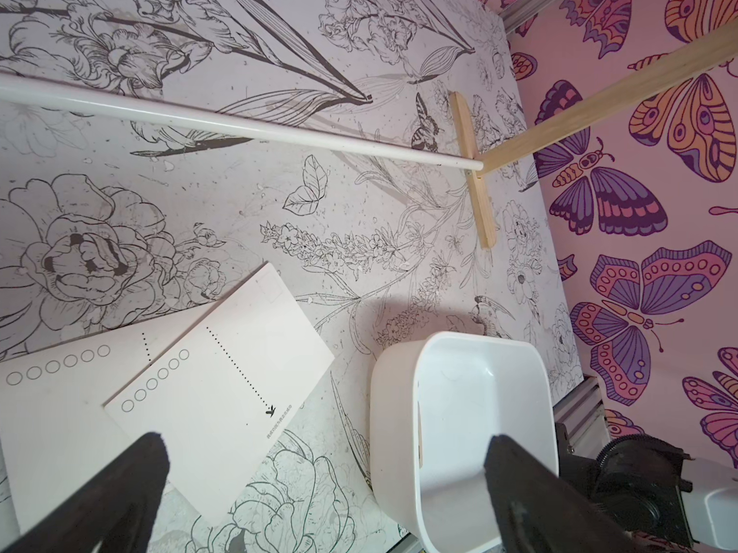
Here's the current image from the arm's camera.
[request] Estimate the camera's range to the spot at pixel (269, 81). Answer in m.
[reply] 0.289
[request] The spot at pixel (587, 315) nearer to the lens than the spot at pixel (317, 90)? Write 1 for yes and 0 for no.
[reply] 0
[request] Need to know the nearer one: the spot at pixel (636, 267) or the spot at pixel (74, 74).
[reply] spot at pixel (74, 74)
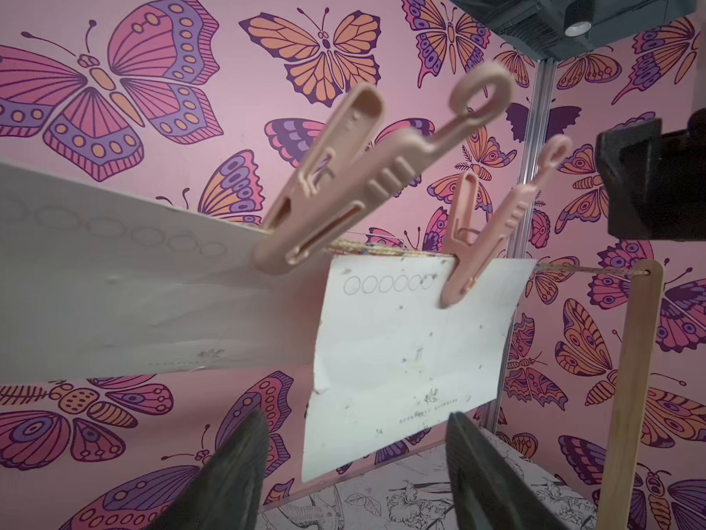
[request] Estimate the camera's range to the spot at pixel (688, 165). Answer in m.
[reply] 0.170
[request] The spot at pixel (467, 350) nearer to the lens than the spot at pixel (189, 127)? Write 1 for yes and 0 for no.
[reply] 1
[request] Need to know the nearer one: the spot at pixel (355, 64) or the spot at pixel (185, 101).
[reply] spot at pixel (185, 101)
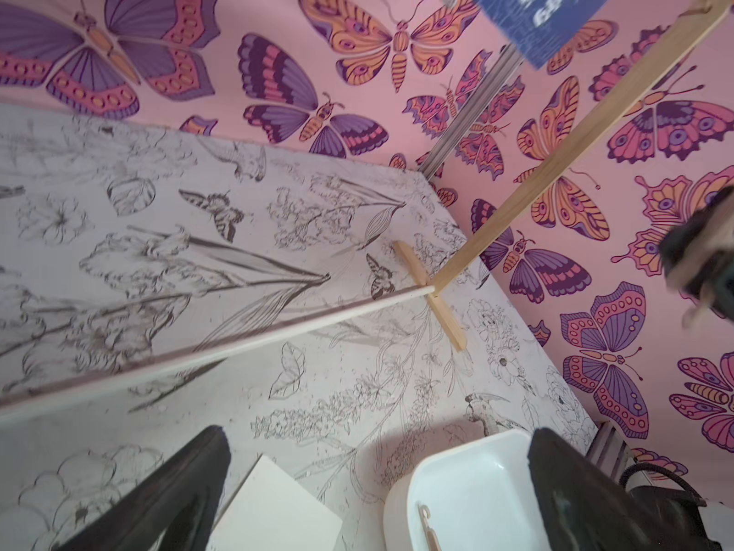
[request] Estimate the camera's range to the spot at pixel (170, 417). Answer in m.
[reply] 0.286
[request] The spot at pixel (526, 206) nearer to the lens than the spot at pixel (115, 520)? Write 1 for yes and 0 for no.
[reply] 0
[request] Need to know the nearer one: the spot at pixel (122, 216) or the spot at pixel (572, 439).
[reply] spot at pixel (122, 216)
